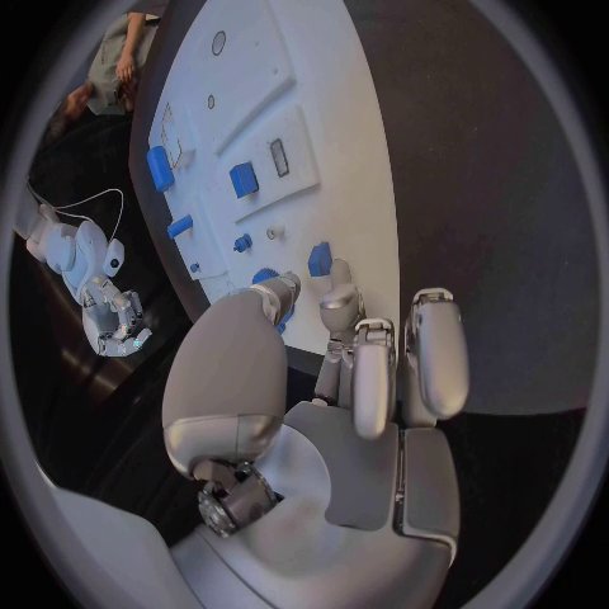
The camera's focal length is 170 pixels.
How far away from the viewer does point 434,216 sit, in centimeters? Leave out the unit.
9.6
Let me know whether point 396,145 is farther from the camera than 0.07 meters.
yes
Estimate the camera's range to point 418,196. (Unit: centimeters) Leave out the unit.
9.5
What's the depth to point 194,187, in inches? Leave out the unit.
7.7
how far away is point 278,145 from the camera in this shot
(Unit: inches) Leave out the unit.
4.4
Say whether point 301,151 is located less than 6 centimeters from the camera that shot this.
no
